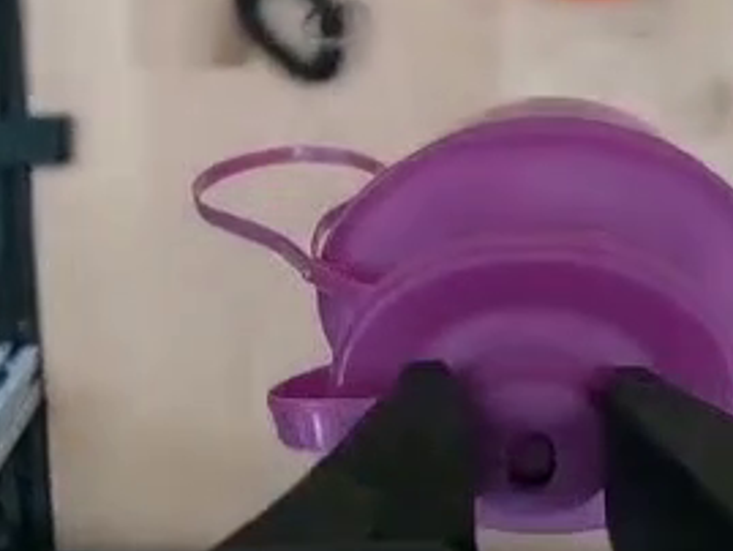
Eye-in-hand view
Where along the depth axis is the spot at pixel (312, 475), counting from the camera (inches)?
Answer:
Approximately 3.0 inches
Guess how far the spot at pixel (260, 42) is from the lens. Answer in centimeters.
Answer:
Approximately 36.9 centimeters
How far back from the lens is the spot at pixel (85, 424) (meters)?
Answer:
Approximately 0.402 meters
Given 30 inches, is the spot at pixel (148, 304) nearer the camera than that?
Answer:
Yes
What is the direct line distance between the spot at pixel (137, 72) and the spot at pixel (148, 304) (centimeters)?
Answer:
Approximately 9.7 centimeters
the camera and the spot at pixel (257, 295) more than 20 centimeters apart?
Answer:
Yes
